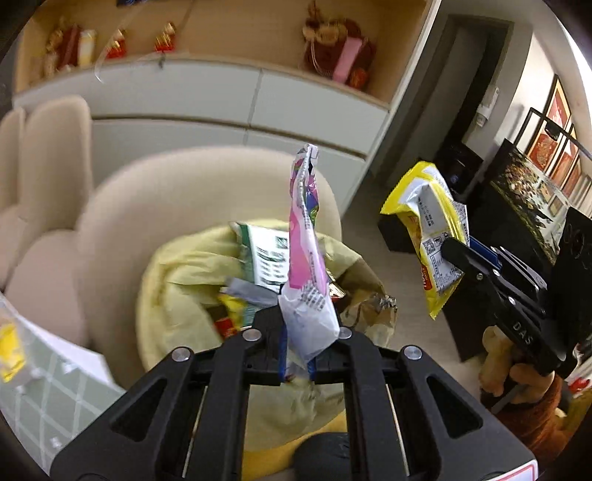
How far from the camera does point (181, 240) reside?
19.1 centimetres

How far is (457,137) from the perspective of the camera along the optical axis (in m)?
1.865

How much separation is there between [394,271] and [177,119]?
1583mm

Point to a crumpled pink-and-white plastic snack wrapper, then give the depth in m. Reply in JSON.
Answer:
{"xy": [309, 259], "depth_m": 0.074}

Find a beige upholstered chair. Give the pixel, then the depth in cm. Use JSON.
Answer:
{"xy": [111, 222], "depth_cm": 15.9}

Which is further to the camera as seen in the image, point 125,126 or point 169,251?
point 125,126

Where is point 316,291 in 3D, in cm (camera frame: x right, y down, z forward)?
(0.7, 1.7, 6.9)

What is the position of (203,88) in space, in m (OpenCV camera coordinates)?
(-0.261, -0.424, 0.517)

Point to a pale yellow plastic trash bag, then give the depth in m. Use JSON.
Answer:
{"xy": [185, 281], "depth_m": 0.175}

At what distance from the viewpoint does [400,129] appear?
202.3 cm

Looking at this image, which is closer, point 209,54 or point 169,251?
point 169,251

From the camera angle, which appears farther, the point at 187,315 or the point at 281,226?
the point at 281,226

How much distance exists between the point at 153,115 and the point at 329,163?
61.1 cm

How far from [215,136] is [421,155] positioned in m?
2.408

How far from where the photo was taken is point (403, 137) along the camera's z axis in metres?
2.080

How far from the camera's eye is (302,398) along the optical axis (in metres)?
0.113

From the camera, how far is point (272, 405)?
0.109 meters

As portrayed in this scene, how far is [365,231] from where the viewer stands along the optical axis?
1.751 metres

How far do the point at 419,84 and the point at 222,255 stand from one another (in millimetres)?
2488

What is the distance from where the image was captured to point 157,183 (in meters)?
0.186
